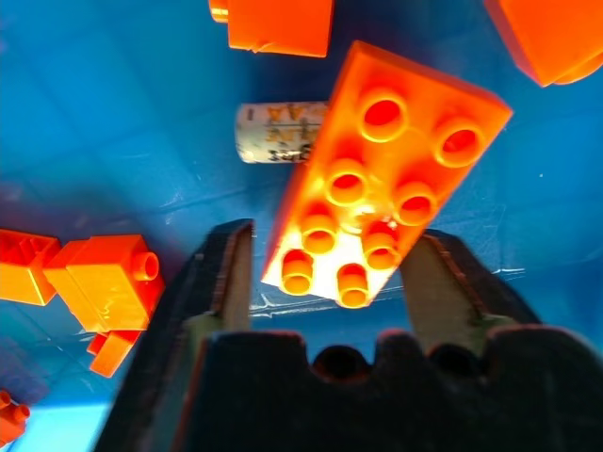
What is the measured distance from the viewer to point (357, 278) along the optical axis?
0.320ft

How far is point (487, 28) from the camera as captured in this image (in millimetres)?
86

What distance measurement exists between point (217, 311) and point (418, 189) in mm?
47

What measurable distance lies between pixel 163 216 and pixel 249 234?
0.036 metres

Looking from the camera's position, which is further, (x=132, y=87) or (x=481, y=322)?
(x=132, y=87)

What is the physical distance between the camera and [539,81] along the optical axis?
0.222 ft

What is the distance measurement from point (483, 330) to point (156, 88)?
0.098 m

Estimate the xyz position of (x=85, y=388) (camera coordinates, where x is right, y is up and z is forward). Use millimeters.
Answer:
(-113, -87, 196)

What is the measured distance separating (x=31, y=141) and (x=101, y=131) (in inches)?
0.96

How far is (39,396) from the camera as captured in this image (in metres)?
0.204

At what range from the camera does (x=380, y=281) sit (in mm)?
101

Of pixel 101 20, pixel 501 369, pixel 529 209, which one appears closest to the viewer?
pixel 501 369

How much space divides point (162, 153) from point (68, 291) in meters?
0.063

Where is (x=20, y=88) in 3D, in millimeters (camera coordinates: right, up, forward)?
(-78, 39, 104)

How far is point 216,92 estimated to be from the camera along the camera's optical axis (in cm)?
10.1

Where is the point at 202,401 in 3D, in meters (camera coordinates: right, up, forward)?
(-0.013, -0.025, 0.052)

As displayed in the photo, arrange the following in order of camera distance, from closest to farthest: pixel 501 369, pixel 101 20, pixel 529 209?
pixel 501 369, pixel 101 20, pixel 529 209

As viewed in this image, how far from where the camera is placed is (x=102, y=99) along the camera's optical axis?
104 millimetres

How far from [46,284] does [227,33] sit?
4.41 inches

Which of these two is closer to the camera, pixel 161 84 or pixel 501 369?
pixel 501 369

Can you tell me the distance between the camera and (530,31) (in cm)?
6.5

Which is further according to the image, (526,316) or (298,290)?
(298,290)

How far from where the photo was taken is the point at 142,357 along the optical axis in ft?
0.217
